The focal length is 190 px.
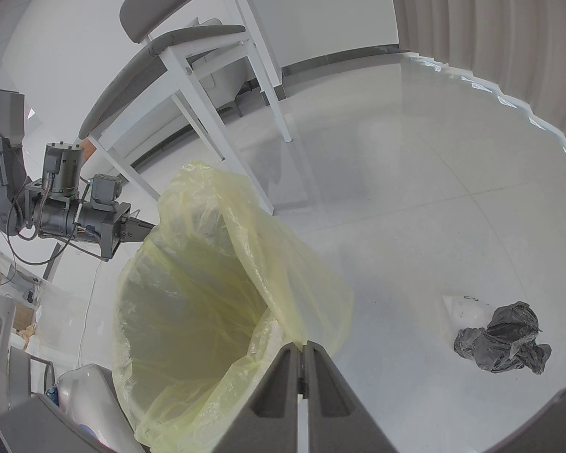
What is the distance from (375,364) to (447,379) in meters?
0.126

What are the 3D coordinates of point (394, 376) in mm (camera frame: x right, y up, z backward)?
(173, -233, -216)

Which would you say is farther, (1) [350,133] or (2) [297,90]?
(2) [297,90]

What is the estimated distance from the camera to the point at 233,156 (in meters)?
0.381

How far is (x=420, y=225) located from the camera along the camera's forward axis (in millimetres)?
343

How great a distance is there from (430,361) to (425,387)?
42mm

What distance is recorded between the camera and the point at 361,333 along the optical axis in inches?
10.91

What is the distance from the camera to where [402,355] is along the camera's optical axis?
0.752 ft

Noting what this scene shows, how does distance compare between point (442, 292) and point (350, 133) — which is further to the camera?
point (350, 133)

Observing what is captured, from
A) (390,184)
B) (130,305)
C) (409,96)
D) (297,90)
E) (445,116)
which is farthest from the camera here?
(297,90)

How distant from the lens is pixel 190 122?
2.321 ft

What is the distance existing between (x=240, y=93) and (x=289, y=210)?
1.765 metres

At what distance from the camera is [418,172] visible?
0.422 meters

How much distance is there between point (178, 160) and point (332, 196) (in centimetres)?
112.9

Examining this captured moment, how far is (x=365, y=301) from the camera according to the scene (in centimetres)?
30.6

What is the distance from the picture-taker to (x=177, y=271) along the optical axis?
0.224 meters

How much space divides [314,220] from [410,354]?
0.342 meters

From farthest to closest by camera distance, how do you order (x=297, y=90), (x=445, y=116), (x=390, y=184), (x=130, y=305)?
1. (x=297, y=90)
2. (x=445, y=116)
3. (x=390, y=184)
4. (x=130, y=305)

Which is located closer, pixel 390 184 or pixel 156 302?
pixel 156 302

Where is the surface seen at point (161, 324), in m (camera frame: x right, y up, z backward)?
(-0.155, -0.118, -0.201)

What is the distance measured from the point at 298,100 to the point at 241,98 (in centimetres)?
84.4

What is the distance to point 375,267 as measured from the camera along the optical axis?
334 millimetres

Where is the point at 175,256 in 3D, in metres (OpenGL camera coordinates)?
(-0.131, -0.033, -0.215)
